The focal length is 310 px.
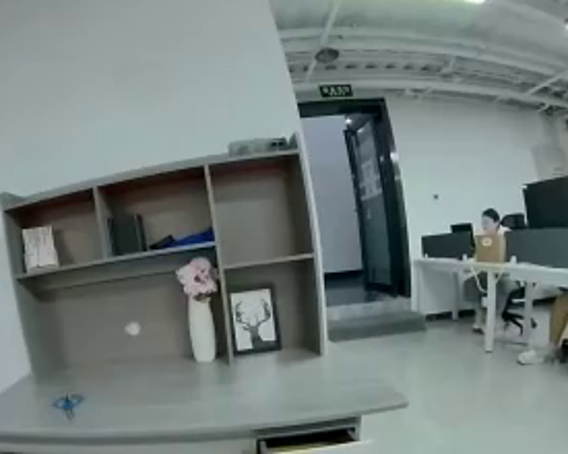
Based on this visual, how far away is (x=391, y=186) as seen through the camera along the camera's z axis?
405.3cm

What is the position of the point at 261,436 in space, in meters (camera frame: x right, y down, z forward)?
(-0.017, 0.383, 0.509)

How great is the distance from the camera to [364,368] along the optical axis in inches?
29.23

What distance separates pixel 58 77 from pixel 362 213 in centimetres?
379.6

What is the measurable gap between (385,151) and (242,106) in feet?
11.17

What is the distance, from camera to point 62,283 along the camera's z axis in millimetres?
816

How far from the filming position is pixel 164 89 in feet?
3.22

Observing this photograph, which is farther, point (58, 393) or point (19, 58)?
point (19, 58)

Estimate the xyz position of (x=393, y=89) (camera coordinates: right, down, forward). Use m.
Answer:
(1.340, -1.624, 3.942)

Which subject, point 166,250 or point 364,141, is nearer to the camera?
point 166,250

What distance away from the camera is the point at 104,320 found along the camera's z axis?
0.84 meters

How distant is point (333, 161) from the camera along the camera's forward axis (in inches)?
167.45

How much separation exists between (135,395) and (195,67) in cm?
101.4

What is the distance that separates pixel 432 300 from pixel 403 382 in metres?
1.80

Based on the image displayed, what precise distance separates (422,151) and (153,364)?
4.03 m

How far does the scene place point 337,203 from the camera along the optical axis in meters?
4.21

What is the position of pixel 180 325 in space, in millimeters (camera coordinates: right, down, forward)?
(-307, 298, 899)

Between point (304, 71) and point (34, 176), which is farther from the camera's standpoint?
point (304, 71)

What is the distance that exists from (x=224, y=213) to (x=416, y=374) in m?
2.14

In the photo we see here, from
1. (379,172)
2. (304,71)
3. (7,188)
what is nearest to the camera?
(7,188)

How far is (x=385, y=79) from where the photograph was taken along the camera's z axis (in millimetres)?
3781

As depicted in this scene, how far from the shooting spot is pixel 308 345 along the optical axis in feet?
3.06

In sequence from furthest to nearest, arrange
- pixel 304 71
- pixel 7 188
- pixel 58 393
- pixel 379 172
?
pixel 379 172
pixel 304 71
pixel 7 188
pixel 58 393
